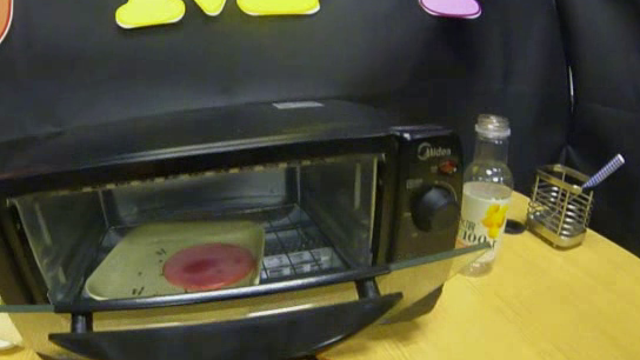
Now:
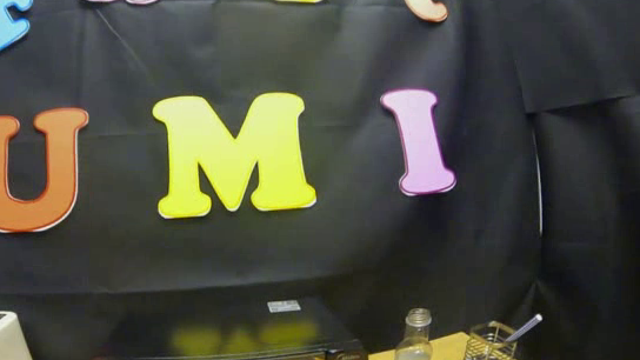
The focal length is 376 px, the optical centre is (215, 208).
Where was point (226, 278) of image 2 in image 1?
[208, 104]
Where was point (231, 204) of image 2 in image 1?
[211, 7]
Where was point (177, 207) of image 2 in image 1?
[140, 15]
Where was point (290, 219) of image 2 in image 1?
[286, 30]
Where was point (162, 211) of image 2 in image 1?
[121, 20]
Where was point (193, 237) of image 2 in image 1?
[163, 51]
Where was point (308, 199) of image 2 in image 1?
[310, 5]
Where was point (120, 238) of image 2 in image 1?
[69, 60]
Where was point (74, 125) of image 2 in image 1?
out of view
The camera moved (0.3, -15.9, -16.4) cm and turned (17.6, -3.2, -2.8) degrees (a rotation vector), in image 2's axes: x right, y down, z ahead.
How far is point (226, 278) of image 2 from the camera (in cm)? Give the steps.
Match in image 1: (208, 104)
Lens distortion: too large to triangulate
Depth by eye ≈ 72.3 cm
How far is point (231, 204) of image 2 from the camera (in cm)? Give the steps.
Match in image 1: (211, 7)
Lens distortion: too large to triangulate
Depth by eye ≈ 73.6 cm
